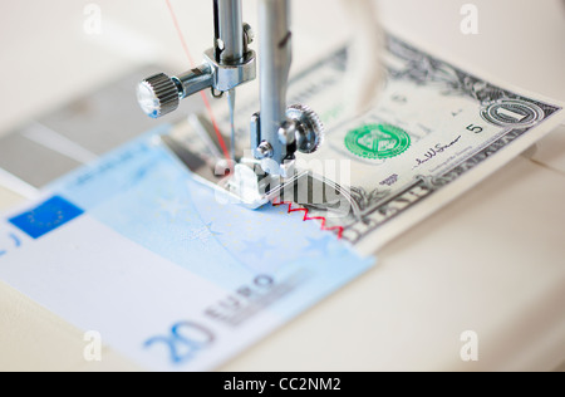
> How broad is the knurled knob seen at (x=158, y=96)? Give it in cm. No need to be exact.
The knurled knob seen at (x=158, y=96): about 1cm.
> Estimate the camera's range to the knurled knob seen at (x=158, y=96). Give it in cm. No need to be exact.
32cm.
